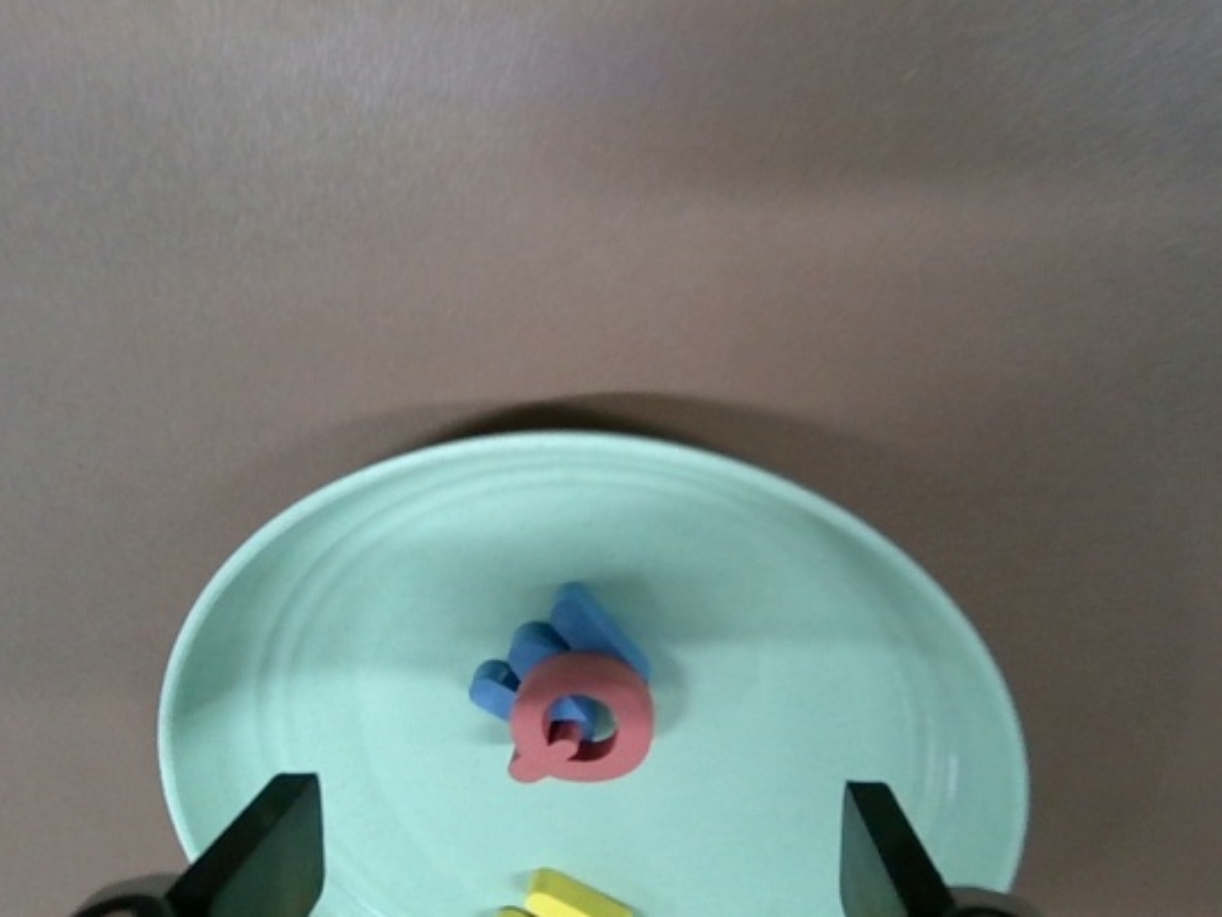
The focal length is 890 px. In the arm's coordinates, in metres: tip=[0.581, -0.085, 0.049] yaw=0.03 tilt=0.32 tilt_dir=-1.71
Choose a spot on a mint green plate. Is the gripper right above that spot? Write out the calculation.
Mint green plate: at (793, 688)
Going straight down, the gripper lands at: (601, 707)
Gap right in the image ≈ 0.045 m
Gap up in the image ≈ -0.007 m, ignoring height (the point only appears above the landing spot because of the viewpoint)
Image right, in the arm's axes = (cos(yaw), sin(yaw)) = (cos(0.03), sin(0.03)) = (1.000, 0.030)
Image up, in the arm's axes = (-sin(yaw), cos(yaw)) = (-0.030, 1.000)
Move = gap right * image right + gap up * image up = 0.045 * (1.000, 0.030) + (-0.007) * (-0.030, 1.000) = (0.045, -0.006) m
Goal = tip + move = (0.581, -0.085) + (0.045, -0.006) = (0.626, -0.091) m
Distance to move = sqrt(0.045^2 + (-0.006)^2) = 0.045 m
Lined up (within 0.02 m)? 0.045 >= 0.02, so no
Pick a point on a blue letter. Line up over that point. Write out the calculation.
Blue letter: at (554, 647)
Going straight down, the gripper lands at: (601, 707)
Gap right in the image ≈ -0.012 m
Gap up in the image ≈ 0.009 m
Image right, in the arm's axes = (cos(yaw), sin(yaw)) = (cos(0.03), sin(0.03)) = (1.000, 0.030)
Image up, in the arm's axes = (-sin(yaw), cos(yaw)) = (-0.030, 1.000)
Move = gap right * image right + gap up * image up = -0.012 * (1.000, 0.030) + 0.009 * (-0.030, 1.000) = (-0.012, 0.009) m
Goal = tip + move = (0.581, -0.085) + (-0.012, 0.009) = (0.569, -0.076) m
Distance to move = sqrt((-0.012)^2 + 0.009^2) = 0.015 m
Lined up before the move (within 0.02 m)? 0.015 < 0.02, so yes
